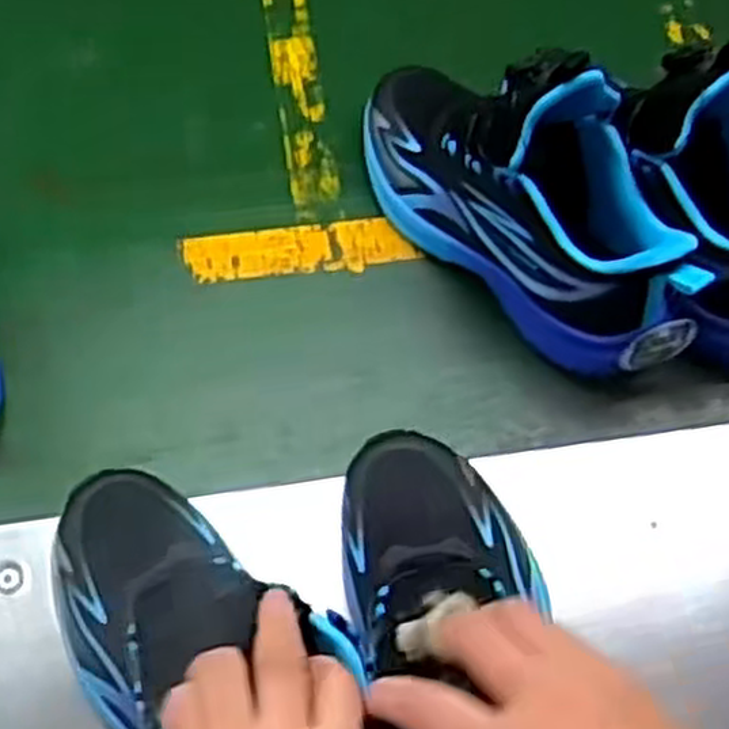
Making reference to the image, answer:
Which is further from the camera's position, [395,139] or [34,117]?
[34,117]

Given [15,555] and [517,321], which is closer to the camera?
[15,555]

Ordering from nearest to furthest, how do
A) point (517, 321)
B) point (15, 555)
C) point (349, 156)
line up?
point (15, 555) → point (517, 321) → point (349, 156)

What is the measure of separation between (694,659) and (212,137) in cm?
46.4

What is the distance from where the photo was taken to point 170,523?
1.603 ft

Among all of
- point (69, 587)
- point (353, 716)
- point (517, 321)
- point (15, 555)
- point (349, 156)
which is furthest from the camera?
point (349, 156)

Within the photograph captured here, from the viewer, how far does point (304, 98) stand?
28.40 inches

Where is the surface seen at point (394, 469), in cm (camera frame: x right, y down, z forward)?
(1.5, 5.2, 49.9)

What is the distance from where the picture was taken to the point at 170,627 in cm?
44.2

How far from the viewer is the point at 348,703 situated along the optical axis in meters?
0.388

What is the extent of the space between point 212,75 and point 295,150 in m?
0.098

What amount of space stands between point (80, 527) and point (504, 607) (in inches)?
8.61

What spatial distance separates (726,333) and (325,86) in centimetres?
32.8

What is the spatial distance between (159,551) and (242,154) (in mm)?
328

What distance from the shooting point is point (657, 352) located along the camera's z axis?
0.590m

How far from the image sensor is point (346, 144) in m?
0.699

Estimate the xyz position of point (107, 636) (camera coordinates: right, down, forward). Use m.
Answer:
(-0.119, 0.126, 0.469)

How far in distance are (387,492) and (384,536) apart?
2.3 centimetres

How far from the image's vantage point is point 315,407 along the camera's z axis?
1.986 feet

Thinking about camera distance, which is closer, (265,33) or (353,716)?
(353,716)

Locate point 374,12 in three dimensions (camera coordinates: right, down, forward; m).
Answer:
(0.007, -0.266, 0.770)

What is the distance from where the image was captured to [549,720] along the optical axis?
345mm

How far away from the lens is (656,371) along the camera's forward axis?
2.076 feet
